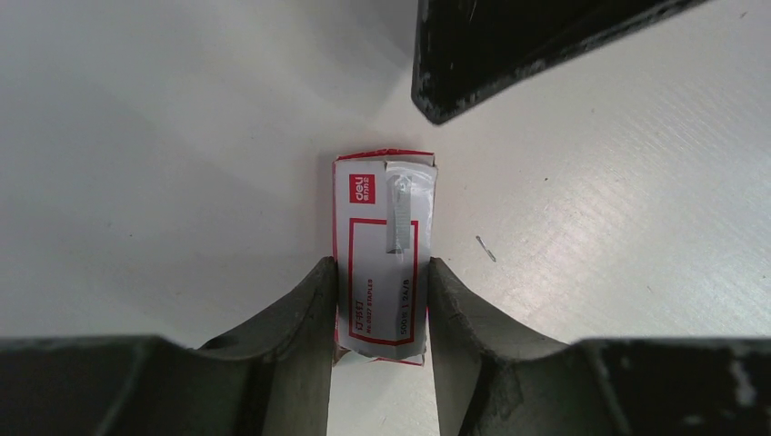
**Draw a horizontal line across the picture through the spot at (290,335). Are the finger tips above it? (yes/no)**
Yes.

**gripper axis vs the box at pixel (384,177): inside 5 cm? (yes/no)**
Yes.

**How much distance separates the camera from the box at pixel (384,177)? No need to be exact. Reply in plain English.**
That's 13 cm.

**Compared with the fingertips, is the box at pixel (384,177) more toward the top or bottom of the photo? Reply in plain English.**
The box at pixel (384,177) is closer to the top edge than the fingertips.

